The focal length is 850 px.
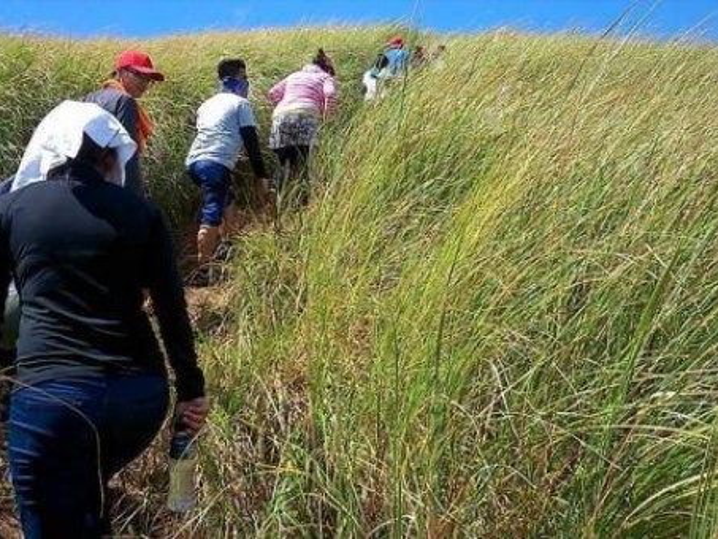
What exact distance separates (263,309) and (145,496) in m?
0.95

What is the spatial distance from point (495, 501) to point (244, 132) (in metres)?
4.54

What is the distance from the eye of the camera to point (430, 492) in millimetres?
2143

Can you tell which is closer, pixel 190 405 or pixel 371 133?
pixel 190 405

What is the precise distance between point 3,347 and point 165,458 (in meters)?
0.85

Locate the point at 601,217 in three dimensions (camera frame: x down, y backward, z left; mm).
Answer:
(-182, -2993, -856)

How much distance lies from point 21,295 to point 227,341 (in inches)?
53.2

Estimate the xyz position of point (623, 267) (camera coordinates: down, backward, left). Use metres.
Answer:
(-0.01, -2.49, -0.78)

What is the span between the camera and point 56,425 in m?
2.45

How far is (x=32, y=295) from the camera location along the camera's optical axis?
8.52 ft

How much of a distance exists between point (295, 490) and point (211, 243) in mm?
3692

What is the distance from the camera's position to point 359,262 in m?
3.57

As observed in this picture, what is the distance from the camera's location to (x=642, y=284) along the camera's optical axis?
8.13ft

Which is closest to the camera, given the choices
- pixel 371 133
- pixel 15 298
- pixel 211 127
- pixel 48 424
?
pixel 48 424

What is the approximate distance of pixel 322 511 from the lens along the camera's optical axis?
2538 millimetres

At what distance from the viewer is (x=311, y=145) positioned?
253 inches

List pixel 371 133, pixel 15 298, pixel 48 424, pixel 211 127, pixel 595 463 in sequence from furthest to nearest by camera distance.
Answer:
pixel 211 127
pixel 371 133
pixel 15 298
pixel 48 424
pixel 595 463

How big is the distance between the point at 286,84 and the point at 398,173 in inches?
131

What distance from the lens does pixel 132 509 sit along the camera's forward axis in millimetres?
3360

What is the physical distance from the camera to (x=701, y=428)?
2008 millimetres

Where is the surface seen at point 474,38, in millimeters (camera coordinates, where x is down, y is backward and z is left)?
(-2617, -9608, -1312)

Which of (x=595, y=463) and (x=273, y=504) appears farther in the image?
(x=273, y=504)
